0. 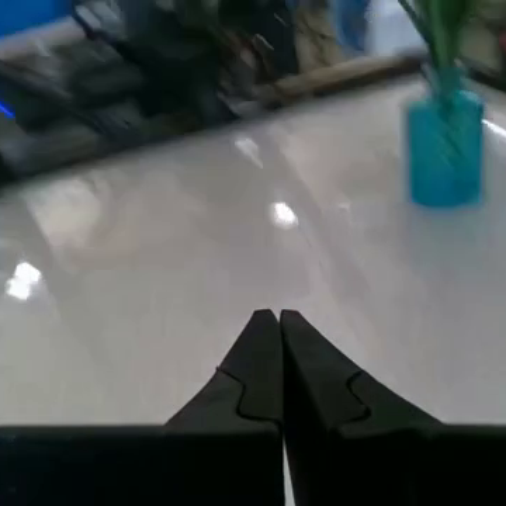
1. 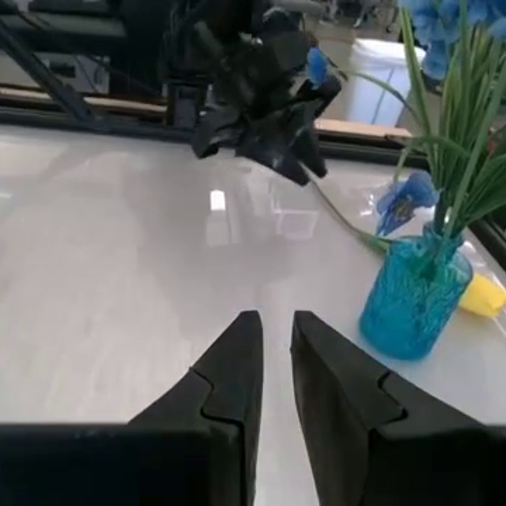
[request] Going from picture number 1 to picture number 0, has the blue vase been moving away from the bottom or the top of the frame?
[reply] The bottom.
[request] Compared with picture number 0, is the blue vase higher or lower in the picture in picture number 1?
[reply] Lower.
